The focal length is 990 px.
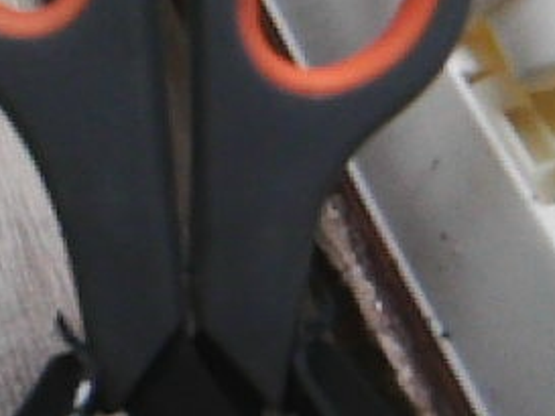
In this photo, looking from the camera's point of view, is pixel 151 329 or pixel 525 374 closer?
pixel 151 329

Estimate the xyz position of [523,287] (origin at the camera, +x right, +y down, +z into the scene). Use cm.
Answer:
(3.4, 1.1, 14.5)

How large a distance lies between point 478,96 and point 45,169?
0.078m

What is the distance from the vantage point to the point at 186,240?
99mm

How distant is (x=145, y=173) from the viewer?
0.307 feet

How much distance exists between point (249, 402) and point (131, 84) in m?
0.035

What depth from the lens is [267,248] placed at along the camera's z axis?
0.323ft

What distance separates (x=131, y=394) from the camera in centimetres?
10.1

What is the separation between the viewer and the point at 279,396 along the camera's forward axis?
10.3cm

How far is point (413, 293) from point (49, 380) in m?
0.072

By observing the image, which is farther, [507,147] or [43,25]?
[507,147]

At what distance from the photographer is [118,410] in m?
0.102

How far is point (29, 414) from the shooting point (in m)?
0.096

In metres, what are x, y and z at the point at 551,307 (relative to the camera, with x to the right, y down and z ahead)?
(0.037, 0.013, 0.141)

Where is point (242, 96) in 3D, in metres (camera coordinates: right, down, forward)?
(-0.003, -0.011, 0.094)

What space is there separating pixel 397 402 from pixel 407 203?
0.031 m

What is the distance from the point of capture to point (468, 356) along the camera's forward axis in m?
0.154

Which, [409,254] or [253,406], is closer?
[253,406]

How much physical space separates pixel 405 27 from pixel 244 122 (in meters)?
0.018

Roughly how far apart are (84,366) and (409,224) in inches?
2.77

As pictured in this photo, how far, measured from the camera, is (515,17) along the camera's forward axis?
14.7 centimetres
